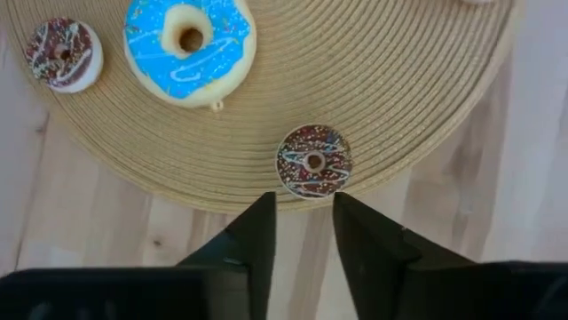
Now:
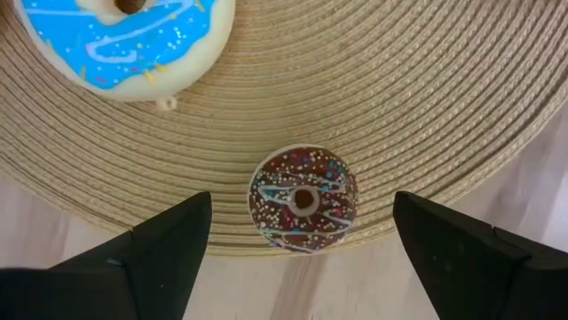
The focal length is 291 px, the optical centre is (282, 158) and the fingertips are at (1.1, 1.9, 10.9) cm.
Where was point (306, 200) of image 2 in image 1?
[316, 163]
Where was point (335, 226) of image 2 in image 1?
[337, 175]
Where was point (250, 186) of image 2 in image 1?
[277, 154]
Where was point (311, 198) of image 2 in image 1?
[319, 160]
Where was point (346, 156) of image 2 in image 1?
[342, 131]
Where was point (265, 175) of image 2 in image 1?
[286, 145]
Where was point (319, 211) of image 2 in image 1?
[326, 167]
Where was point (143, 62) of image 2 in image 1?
[204, 79]
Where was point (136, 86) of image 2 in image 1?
[200, 95]
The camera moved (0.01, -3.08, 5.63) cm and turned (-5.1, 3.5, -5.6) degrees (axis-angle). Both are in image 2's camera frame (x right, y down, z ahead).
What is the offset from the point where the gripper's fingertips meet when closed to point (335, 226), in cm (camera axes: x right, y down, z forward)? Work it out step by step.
In image 1: (337, 175)
Lens distortion: small
Corrected for the turn = (337, 175) rotated by (5.1, -3.5, 5.6) degrees = (318, 153)
Parallax in y = 153 - 226 = -73 px
Pixels from centre = 153 - 158 = -5 px
Depth = (focal length · move down - pixels from centre · move ahead) / parallax = (291 · (-3.08) - (-5) · 5.63) / (-73) = (-896.28 - (-28.15)) / (-73) = -868.13 / (-73) = 11.9 cm
Right of the camera = (x - centre x) · depth / focal length = (335 - 282) · 11.9 / 291 = 2.2 cm
Down from the camera = (y - centre y) · depth / focal length = (226 - 158) · 11.9 / 291 = 2.8 cm
From the fingertips = (right, down, depth) - fingertips = (2.2, 2.8, 11.9) - (1.1, 1.9, 10.9) = (1.1, 0.9, 1.0) cm
Would closing now pinch that exact spot? maybe
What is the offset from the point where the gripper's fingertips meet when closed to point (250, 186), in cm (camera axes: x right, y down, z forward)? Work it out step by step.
In image 1: (277, 154)
Lens distortion: small
Corrected for the turn = (277, 154) rotated by (5.1, -3.5, 5.6) degrees = (261, 127)
Parallax in y = 127 - 186 = -59 px
Pixels from centre = 127 - 158 = -31 px
Depth = (focal length · move down - pixels from centre · move ahead) / parallax = (291 · (-3.08) - (-31) · 5.63) / (-59) = (-896.28 - (-174.53)) / (-59) = -721.75 / (-59) = 12.2 cm
Right of the camera = (x - centre x) · depth / focal length = (250 - 282) · 12.2 / 291 = -1.3 cm
Down from the camera = (y - centre y) · depth / focal length = (186 - 158) · 12.2 / 291 = 1.2 cm
From the fingertips = (right, down, depth) - fingertips = (-1.3, 1.2, 12.2) - (1.1, 1.9, 10.9) = (-2.4, -0.7, 1.3) cm
Would closing now pinch that exact spot? maybe
